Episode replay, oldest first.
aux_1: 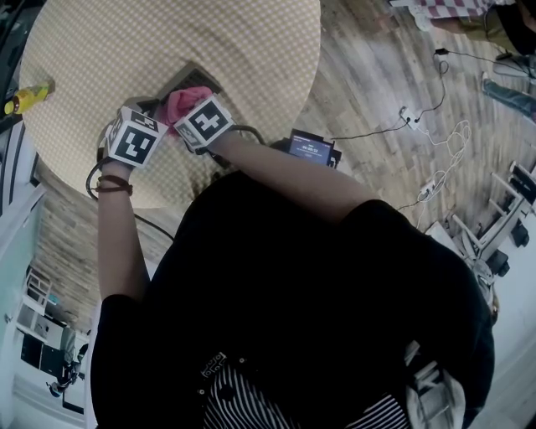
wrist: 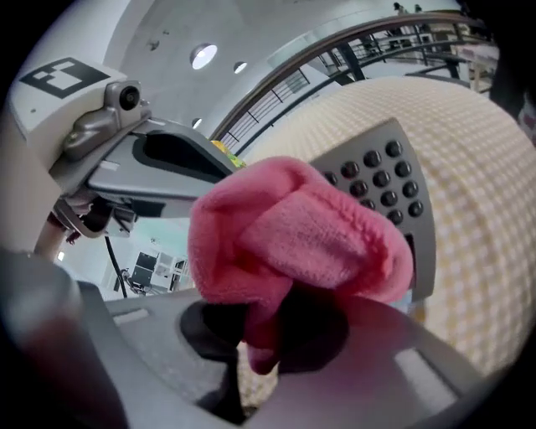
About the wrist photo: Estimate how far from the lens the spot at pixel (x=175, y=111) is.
3.50 meters

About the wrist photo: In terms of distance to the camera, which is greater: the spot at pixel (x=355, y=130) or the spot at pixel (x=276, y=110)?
the spot at pixel (x=276, y=110)

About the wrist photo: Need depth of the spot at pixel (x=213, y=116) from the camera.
4.85 meters

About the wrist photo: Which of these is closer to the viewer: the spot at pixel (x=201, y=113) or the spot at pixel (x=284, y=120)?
the spot at pixel (x=284, y=120)

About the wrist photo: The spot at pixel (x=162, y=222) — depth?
1.46 meters

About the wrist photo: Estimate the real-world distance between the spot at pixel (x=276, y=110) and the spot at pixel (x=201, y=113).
3.59 meters

